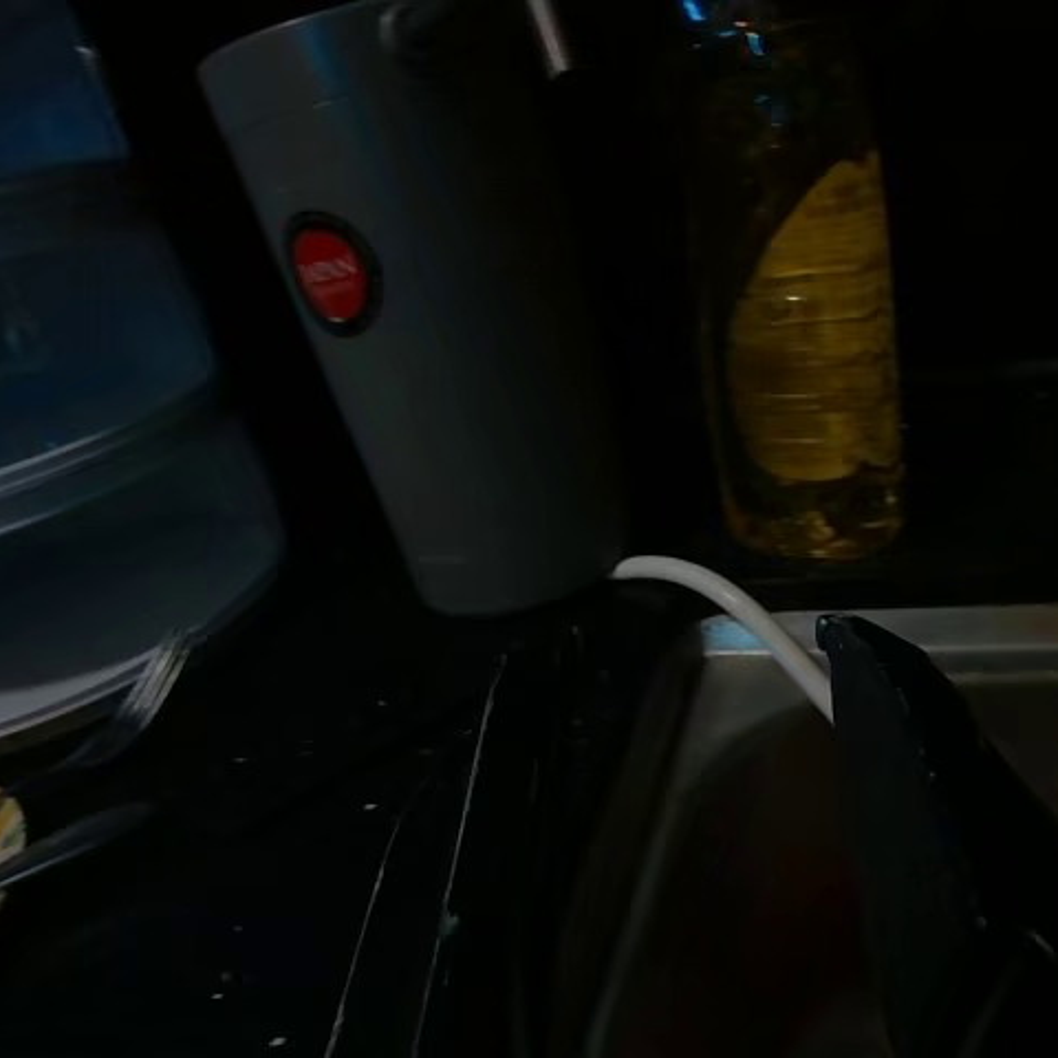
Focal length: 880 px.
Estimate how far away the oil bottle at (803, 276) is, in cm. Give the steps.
Actual size: about 7.8 cm
Opposite edges: (696, 284), (890, 270)
Size in the image = sqrt((890 - 696)^2 + (284 - 270)^2) = 195 px
Depth = focal length * actual size / size in the image = 880 * 7.8 / 195 = 35.2 cm
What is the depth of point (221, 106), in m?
0.32
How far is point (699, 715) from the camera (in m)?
0.35
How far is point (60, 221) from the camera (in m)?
0.35
